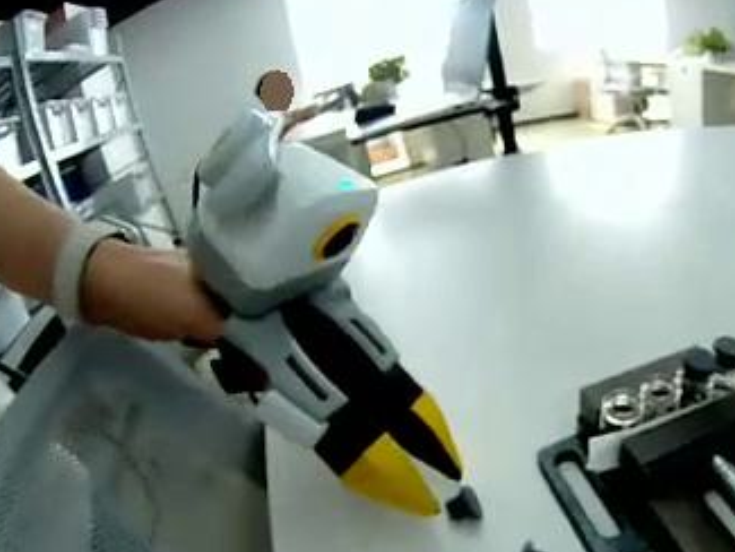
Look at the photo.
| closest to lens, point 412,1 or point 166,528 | point 166,528 |
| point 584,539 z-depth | 183 millimeters |
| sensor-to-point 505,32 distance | 4007 millimeters |
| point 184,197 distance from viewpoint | 3781 millimeters |
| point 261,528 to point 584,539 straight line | 213 millimeters |
